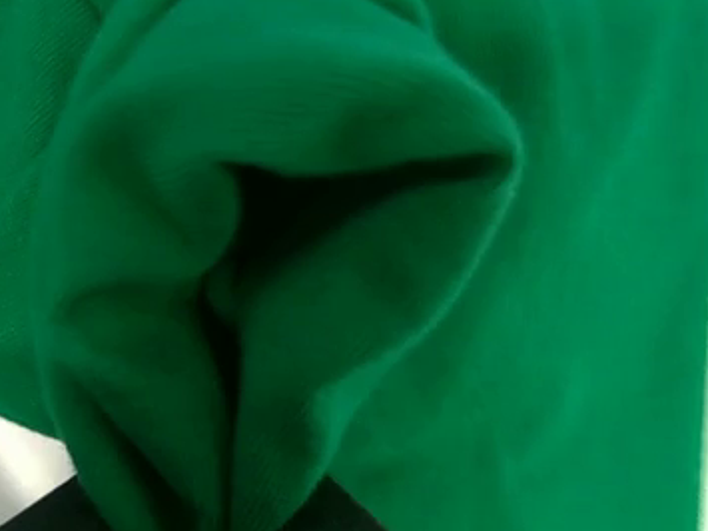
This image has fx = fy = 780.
Judging by eye, the spot at (292, 316) is 9.8cm from the camera.
The spot at (194, 510) lies at roughly 8.3cm from the camera.
The camera's distance to the spot at (226, 328) comes out to 10.1cm.
Checking the spot at (583, 316) against the spot at (162, 254), the one with less depth is the spot at (162, 254).
